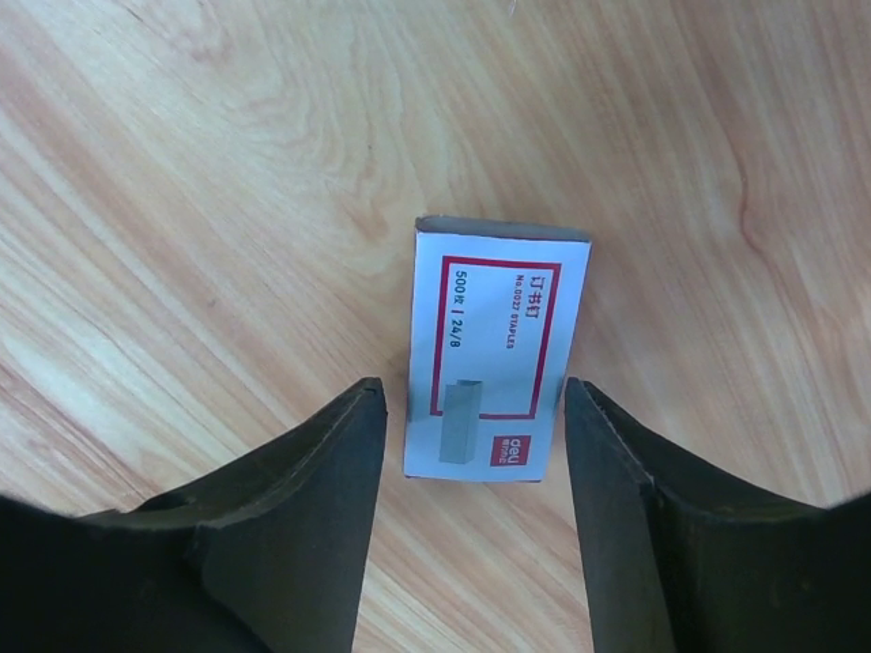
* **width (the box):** 1.5 in
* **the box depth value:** 5.2 in
